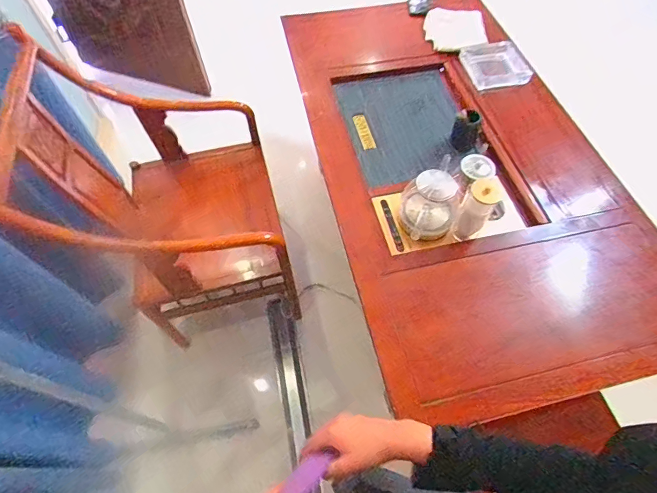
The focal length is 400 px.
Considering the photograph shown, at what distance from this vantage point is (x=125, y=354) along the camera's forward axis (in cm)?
138.0

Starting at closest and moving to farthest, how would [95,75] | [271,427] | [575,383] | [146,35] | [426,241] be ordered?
1. [575,383]
2. [426,241]
3. [271,427]
4. [146,35]
5. [95,75]

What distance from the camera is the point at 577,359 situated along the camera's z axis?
834mm

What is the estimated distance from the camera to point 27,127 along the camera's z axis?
0.912 m

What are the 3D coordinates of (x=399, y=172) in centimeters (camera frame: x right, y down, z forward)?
(20.3, -21.2, 114.8)

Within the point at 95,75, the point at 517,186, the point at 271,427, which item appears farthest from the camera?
the point at 95,75

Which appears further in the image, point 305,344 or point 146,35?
point 146,35

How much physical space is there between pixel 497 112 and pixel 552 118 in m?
0.181

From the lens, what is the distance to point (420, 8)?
5.157ft

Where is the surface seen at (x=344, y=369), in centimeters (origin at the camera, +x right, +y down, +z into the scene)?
(6.1, 46.4, 152.0)

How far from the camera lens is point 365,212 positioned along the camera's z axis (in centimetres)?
105.8

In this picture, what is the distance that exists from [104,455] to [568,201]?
1.516 meters

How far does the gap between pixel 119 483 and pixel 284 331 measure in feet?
2.198

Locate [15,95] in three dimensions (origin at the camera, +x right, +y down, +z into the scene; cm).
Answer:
(-69.7, -33.7, 91.4)

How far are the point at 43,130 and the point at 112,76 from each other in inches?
66.80

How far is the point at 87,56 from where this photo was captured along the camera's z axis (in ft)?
7.737

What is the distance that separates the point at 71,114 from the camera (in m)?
1.433

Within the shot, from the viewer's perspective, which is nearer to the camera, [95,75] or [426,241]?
[426,241]

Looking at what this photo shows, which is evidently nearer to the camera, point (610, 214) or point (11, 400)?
point (11, 400)

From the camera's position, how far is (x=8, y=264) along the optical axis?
0.956 metres

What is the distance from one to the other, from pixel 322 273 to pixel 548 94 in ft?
3.752

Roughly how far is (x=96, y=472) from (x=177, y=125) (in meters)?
1.068

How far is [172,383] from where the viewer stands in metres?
1.433
